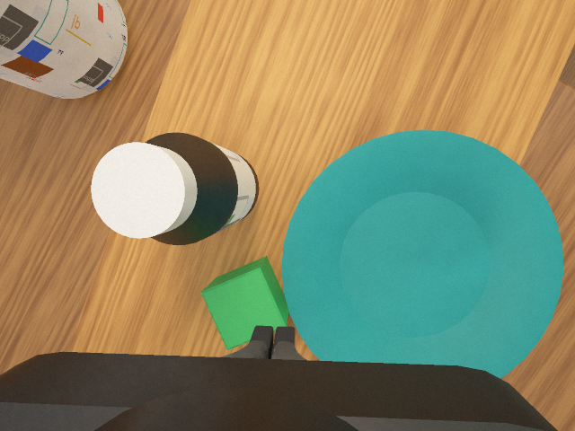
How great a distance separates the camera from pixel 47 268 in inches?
9.61

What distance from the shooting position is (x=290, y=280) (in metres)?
0.219

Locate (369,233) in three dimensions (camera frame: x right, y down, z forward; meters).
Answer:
(0.049, 0.010, 0.225)

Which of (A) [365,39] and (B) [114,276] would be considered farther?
(B) [114,276]

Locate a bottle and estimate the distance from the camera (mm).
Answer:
(173,189), 117 mm

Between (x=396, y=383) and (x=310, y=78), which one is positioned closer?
(x=396, y=383)

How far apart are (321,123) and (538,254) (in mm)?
143

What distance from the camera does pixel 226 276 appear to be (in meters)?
0.221

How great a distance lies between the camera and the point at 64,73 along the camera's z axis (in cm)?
19.5

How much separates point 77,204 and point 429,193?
21.6 cm

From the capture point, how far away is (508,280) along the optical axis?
0.714 feet

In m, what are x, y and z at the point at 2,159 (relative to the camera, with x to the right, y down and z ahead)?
(-0.181, -0.036, 0.240)

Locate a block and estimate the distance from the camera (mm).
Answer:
(245, 302), 201 mm

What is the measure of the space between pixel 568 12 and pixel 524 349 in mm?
192

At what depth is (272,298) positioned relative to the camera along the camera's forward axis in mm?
201

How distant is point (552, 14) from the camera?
0.700ft

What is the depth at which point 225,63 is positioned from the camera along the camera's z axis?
22.6 cm

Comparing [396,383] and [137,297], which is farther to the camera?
[137,297]

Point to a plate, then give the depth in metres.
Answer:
(423, 256), 0.224 metres

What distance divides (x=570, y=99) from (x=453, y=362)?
16.6cm
